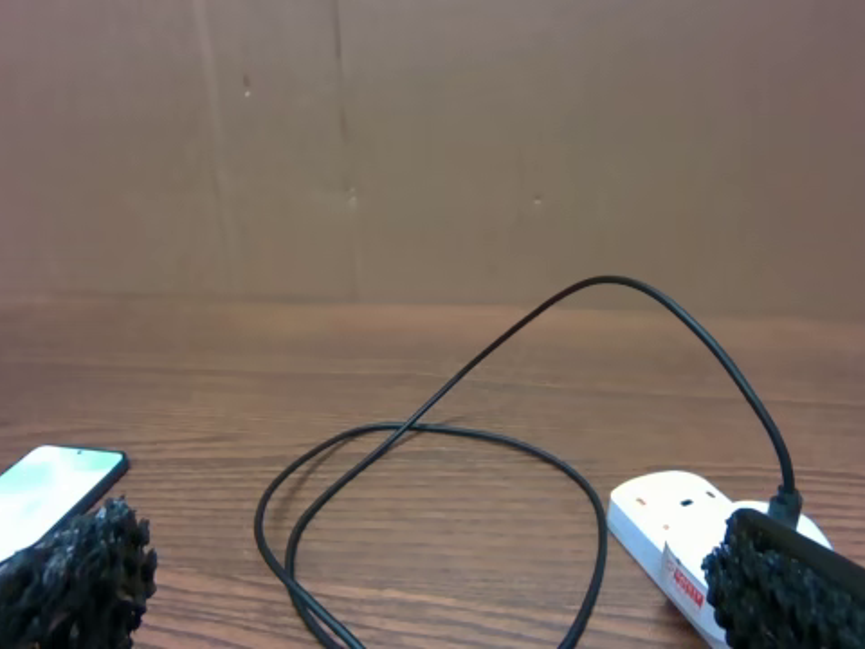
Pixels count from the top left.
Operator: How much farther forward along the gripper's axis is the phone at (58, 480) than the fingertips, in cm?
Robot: 22.6
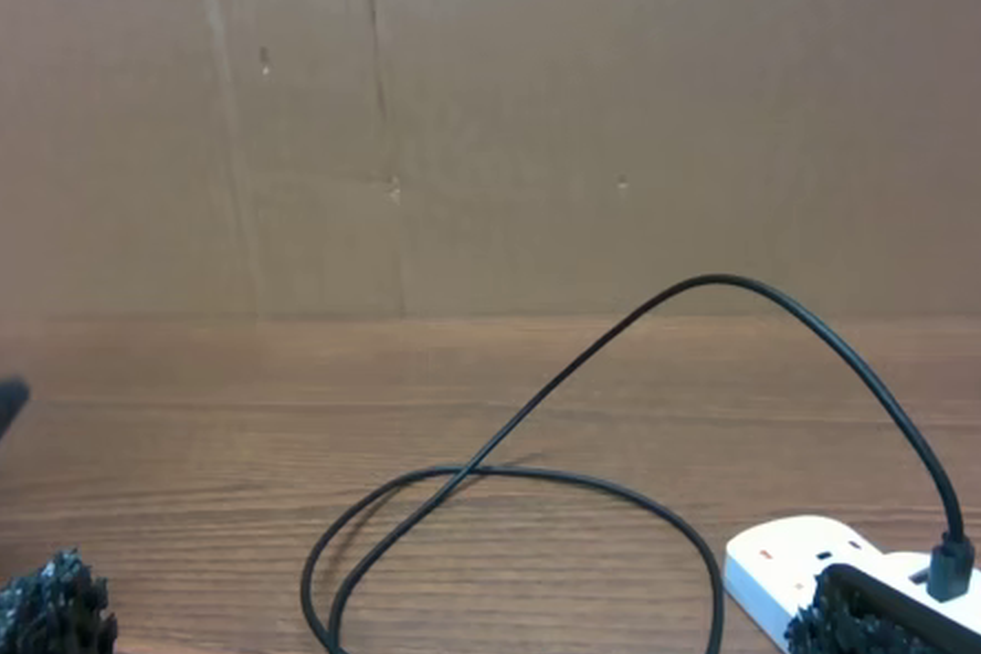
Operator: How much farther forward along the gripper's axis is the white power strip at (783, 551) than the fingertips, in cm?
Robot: 17.5
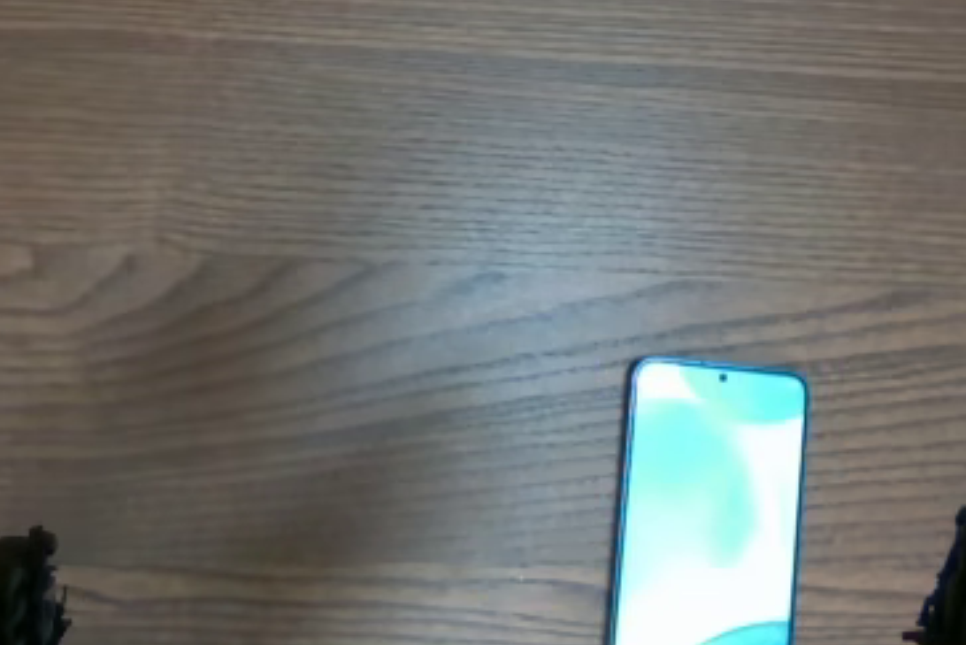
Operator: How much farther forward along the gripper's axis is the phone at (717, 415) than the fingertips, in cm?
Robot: 22.2
